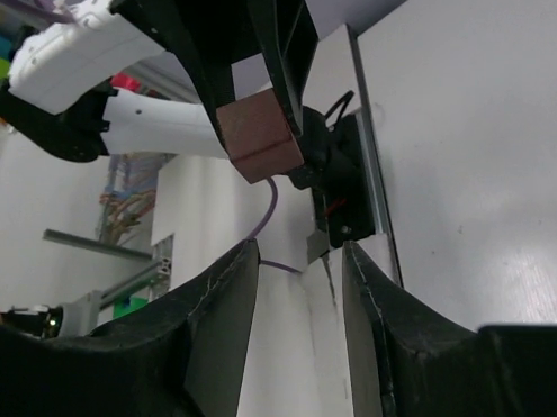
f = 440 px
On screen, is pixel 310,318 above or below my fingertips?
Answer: Below
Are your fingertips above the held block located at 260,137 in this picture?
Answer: No
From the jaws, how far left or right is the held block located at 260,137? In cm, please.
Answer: Left: 2cm
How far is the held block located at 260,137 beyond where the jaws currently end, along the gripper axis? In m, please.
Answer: 0.07m
